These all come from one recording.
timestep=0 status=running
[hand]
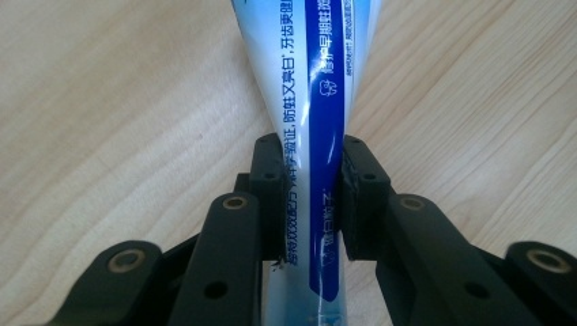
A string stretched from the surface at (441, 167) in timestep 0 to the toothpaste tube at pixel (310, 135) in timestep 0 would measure 4 in.
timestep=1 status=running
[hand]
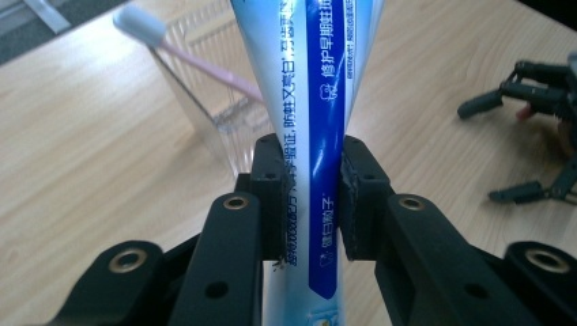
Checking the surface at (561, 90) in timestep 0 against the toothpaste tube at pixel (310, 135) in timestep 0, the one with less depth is the toothpaste tube at pixel (310, 135) in timestep 0.
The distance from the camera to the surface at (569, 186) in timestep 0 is 6 in.
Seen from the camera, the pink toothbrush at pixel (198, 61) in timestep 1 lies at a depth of 8 in.
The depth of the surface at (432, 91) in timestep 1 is 13 in.
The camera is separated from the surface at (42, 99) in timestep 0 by 5 in.
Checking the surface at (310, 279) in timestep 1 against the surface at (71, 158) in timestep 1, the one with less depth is the surface at (310, 279) in timestep 1.
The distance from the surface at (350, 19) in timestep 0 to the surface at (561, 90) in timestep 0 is 6 in.
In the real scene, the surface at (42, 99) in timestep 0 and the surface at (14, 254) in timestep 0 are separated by 3 in, point to point.
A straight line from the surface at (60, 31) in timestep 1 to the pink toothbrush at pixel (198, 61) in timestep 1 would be 50 in long.
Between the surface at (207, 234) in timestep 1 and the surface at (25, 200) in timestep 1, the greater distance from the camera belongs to the surface at (25, 200) in timestep 1.
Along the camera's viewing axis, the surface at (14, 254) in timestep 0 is 5 in out.
